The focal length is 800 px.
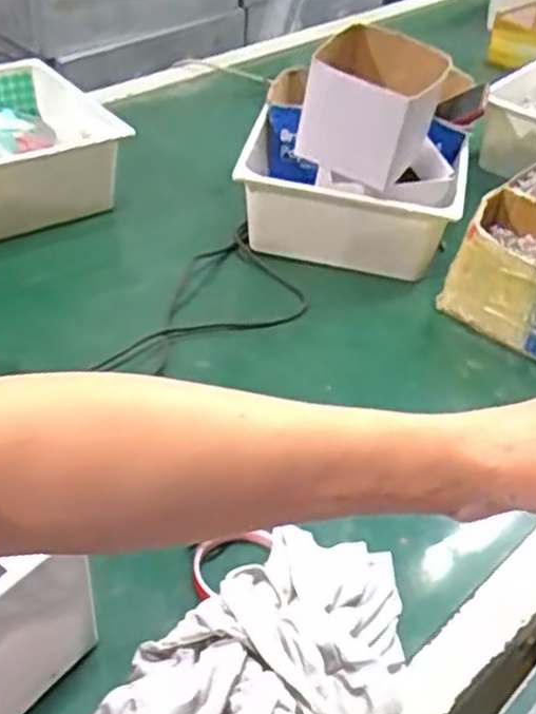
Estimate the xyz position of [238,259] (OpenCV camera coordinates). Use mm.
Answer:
(-38, -127, 1083)

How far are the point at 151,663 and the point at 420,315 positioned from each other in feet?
2.076

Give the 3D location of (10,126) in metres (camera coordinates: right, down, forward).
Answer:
(-0.361, -0.320, 1.160)

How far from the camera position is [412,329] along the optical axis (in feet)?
3.496

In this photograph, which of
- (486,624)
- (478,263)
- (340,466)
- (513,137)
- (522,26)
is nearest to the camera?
(340,466)

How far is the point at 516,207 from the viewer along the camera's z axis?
1044mm

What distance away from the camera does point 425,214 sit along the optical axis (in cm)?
99.7

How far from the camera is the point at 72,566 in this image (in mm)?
625

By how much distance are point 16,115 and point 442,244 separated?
24.63 inches

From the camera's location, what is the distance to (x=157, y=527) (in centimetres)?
30.6

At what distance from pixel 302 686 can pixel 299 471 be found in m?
0.301

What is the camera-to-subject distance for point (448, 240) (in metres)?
1.086

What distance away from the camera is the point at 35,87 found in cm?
118.0

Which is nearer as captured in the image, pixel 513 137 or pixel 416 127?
pixel 416 127

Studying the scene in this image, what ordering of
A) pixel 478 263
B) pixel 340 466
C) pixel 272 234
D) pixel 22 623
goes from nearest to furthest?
pixel 340 466
pixel 22 623
pixel 478 263
pixel 272 234

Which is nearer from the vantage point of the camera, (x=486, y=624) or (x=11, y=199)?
(x=486, y=624)

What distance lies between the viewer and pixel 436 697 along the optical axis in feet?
1.962

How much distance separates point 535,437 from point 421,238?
2.452ft

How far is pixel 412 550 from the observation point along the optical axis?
2.356 ft

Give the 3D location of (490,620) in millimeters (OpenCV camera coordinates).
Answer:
(188, 223, 661)

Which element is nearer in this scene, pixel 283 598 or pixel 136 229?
pixel 283 598

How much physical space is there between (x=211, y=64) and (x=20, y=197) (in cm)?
64.8

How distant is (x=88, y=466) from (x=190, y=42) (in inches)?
70.00
